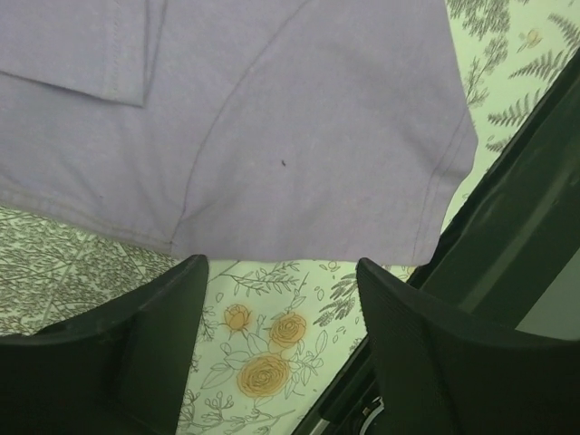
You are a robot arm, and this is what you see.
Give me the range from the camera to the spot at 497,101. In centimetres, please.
23.9
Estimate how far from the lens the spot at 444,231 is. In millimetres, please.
262
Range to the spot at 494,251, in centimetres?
28.2
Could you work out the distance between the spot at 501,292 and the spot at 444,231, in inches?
3.7
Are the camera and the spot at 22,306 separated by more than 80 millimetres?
Yes.
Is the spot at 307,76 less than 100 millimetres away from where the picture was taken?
No.
